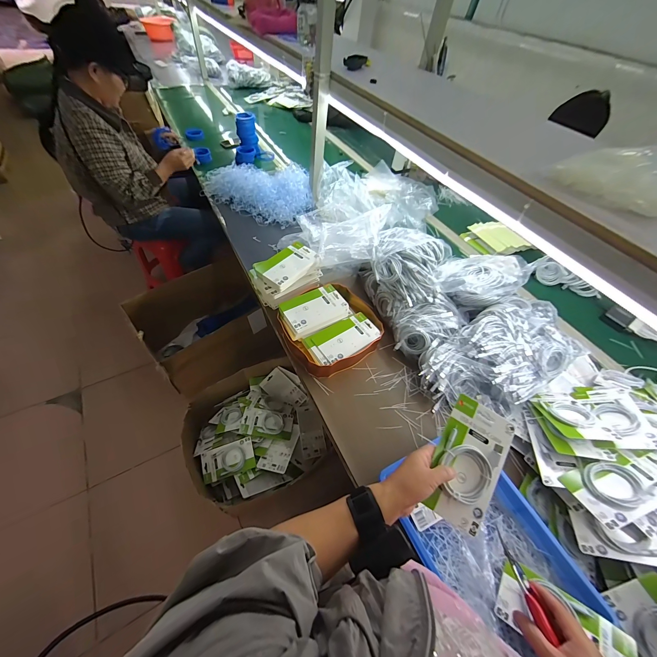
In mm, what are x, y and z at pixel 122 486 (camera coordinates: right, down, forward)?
(-902, 692, 1210)

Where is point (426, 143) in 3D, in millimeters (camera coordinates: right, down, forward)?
(248, -466, 696)

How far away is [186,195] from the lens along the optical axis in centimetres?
165.5

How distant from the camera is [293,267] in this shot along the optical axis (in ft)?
2.65

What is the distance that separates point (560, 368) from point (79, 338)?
7.862 feet

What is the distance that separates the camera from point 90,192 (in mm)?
1230

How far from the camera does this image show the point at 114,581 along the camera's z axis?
1044 millimetres

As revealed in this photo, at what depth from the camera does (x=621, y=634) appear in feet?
1.47

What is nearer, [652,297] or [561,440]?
[652,297]

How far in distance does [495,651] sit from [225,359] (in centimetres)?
123.4

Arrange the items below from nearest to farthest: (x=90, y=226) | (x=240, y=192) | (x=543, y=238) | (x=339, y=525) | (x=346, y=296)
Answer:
(x=339, y=525) < (x=543, y=238) < (x=346, y=296) < (x=240, y=192) < (x=90, y=226)

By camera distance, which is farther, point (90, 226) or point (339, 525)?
point (90, 226)

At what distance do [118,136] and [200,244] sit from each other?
23.89 inches

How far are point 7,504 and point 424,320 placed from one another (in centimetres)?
181.7

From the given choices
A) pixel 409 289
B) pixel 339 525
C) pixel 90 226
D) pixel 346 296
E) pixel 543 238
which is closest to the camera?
pixel 339 525

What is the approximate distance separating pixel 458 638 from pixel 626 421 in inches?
25.57

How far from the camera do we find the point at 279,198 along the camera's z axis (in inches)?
45.53

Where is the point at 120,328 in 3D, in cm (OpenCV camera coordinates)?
(-133.1, 0.1, 176.6)

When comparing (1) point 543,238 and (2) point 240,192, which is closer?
(1) point 543,238

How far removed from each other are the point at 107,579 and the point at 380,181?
197.2 cm

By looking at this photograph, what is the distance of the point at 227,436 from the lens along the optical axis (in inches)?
39.64

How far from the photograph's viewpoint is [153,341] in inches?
56.45

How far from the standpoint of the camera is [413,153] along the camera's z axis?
2.441ft
